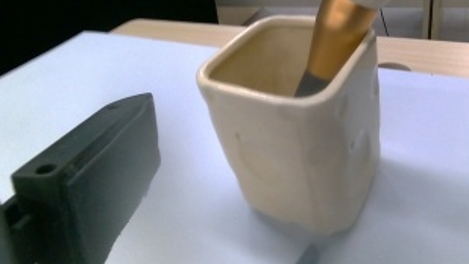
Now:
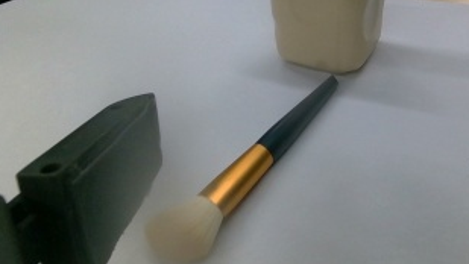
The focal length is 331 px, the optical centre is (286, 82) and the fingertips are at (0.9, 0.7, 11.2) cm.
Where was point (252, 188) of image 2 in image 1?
out of view
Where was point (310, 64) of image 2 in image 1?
[284, 221]
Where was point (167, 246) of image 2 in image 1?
out of view
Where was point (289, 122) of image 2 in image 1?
out of view
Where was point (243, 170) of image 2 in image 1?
out of view
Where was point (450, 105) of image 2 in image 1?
out of view
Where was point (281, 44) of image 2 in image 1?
[245, 192]
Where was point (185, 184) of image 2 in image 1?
out of view
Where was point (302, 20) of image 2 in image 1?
[262, 177]
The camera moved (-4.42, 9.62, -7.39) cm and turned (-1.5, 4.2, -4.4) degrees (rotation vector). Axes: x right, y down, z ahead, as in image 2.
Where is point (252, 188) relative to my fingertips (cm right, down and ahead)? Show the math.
Match in image 1: out of view, so can't triangulate
Depth: about 19.3 cm
Right of the camera = (x - centre x) * depth / focal length = (252 - 286) * 19.3 / 331 = -2.0 cm
Down from the camera = (y - centre y) * depth / focal length = (188 - 82) * 19.3 / 331 = 6.2 cm
Offset = (right, down, depth) - fingertips = (-2.0, 6.2, 19.3) - (0.9, 0.7, 11.2) = (-2.9, 5.5, 8.1) cm
Would closing now pinch that exact spot? no
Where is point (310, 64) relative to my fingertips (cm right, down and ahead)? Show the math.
Match in image 1: (284, 221)
Lens distortion: small
With the camera's turn undone = (284, 221) rotated by (1.5, -4.2, 4.4) degrees = (250, 210)
Disparity in y = 210 - 64 = 146 px
Pixels from centre = 210 - 82 = 128 px
Depth = (focal length * move down - pixels from centre * move ahead) / disparity = (331 * 9.62 - 128 * (-7.39)) / 146 = (3184.22 - (-945.92)) / 146 = 4130.14 / 146 = 28.3 cm
Right of the camera = (x - centre x) * depth / focal length = (310 - 286) * 28.3 / 331 = 2.1 cm
Down from the camera = (y - centre y) * depth / focal length = (64 - 82) * 28.3 / 331 = -1.5 cm
Offset = (right, down, depth) - fingertips = (2.1, -1.5, 28.3) - (0.9, 0.7, 11.2) = (1.2, -2.2, 17.1) cm
Would closing now pinch that exact spot? no
